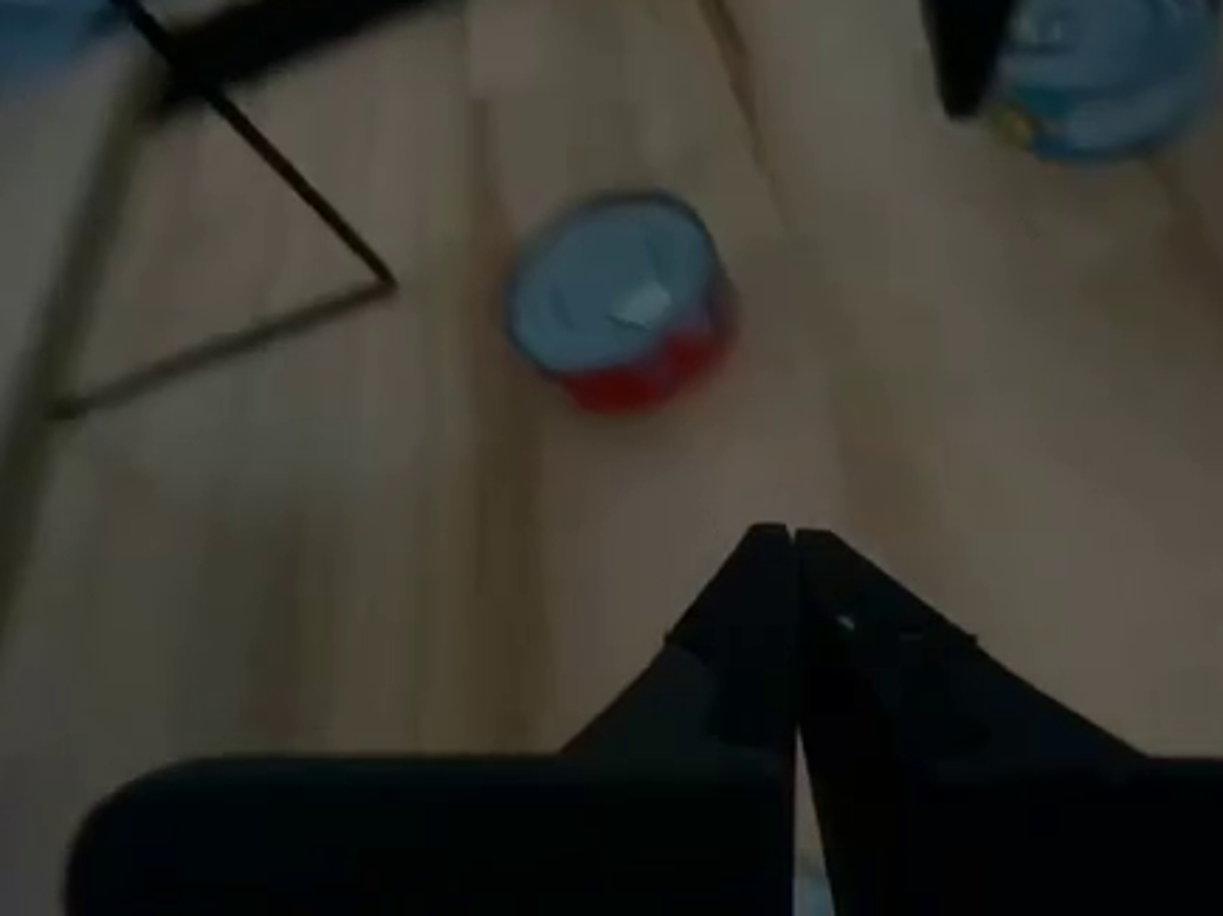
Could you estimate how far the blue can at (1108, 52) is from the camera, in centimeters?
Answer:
33
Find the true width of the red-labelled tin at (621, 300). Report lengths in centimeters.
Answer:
8
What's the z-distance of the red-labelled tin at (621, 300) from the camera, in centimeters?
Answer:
34
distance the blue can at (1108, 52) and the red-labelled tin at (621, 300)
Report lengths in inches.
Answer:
8
